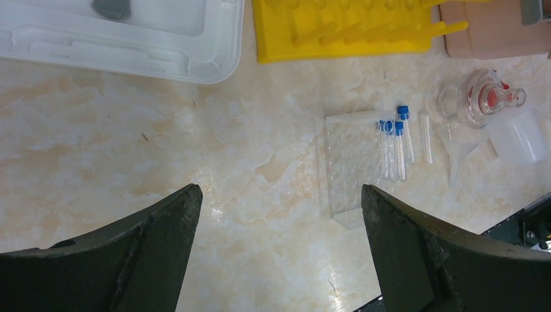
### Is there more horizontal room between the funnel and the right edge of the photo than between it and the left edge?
no

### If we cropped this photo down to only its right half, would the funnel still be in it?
yes

